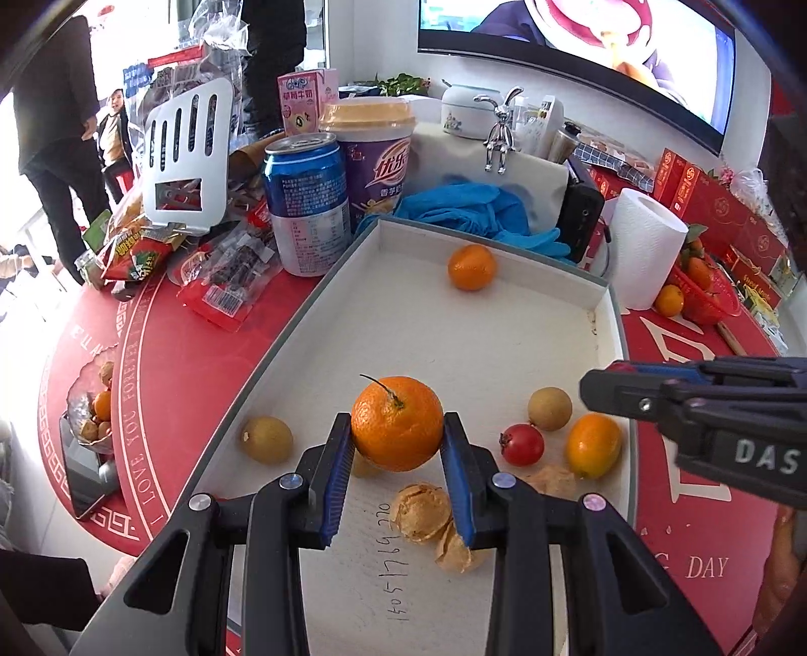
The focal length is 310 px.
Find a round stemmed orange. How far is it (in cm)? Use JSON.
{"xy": [397, 423], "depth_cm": 10.0}
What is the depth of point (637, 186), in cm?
104.0
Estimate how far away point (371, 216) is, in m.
0.26
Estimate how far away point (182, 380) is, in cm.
18.9
